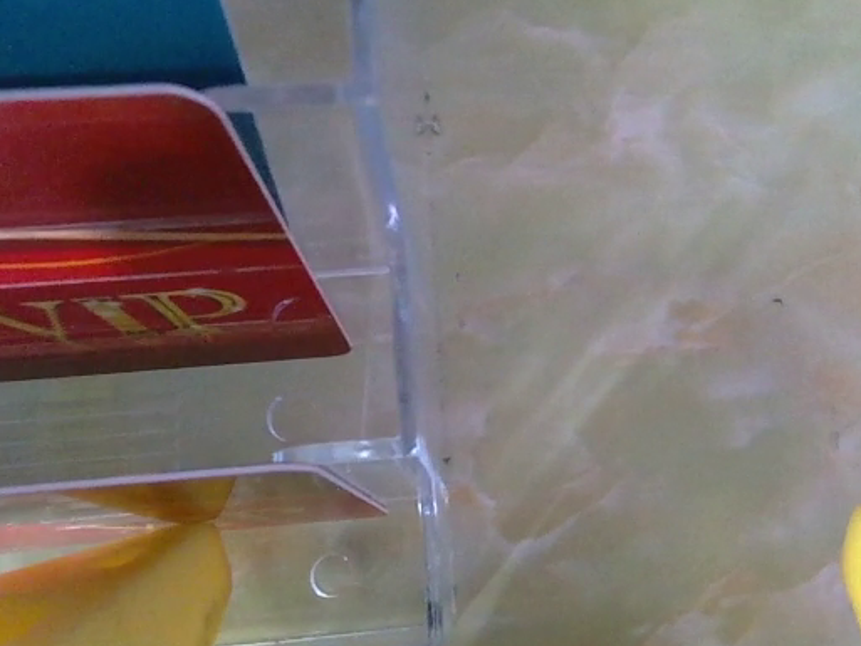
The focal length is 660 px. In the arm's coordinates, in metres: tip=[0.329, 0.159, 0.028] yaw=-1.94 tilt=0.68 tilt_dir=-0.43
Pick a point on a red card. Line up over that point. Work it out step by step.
Red card: pixel (131, 281)
Spot straight below the gripper: (528, 531)
Error right in the image ≈ -0.050 m
Error up in the image ≈ 0.034 m
Image right, in the arm's axes = (cos(yaw), sin(yaw)) = (cos(-1.94), sin(-1.94)) = (-0.361, -0.933)
Image up, in the arm's axes = (-sin(yaw), cos(yaw)) = (0.933, -0.361)
Move = error right * image right + error up * image up = -0.050 * (-0.361, -0.933) + 0.034 * (0.933, -0.361) = (0.050, 0.034) m
Target = tip + move = (0.329, 0.159) + (0.050, 0.034) = (0.379, 0.193) m
Length of the move = sqrt(0.050^2 + 0.034^2) = 0.060 m
Lined up already (within 0.02 m)? 0.060 >= 0.02, so no
